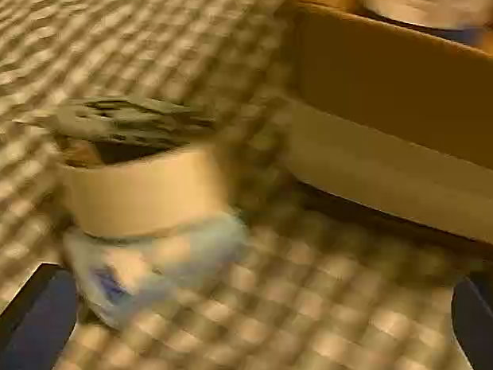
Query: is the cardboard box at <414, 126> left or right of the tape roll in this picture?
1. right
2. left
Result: 1
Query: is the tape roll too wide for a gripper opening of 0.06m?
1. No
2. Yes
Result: 1
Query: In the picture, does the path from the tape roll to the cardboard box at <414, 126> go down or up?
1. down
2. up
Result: 2
